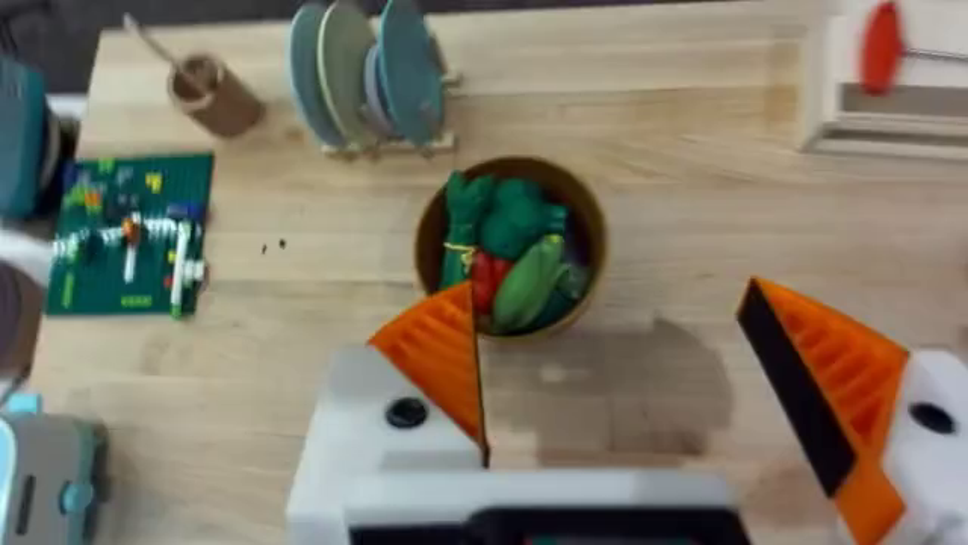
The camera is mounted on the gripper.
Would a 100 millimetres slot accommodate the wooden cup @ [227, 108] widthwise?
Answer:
Yes.
